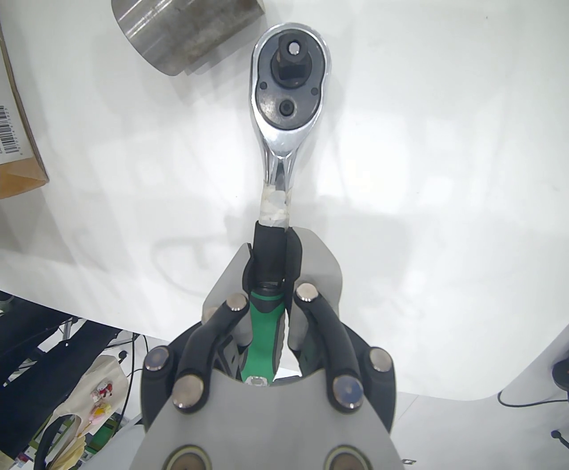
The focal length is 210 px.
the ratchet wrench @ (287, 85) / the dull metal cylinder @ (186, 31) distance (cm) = 4.4
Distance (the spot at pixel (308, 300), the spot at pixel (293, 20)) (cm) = 12.4
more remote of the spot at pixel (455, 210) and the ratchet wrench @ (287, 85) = spot at pixel (455, 210)
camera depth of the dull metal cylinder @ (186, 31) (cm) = 7.7
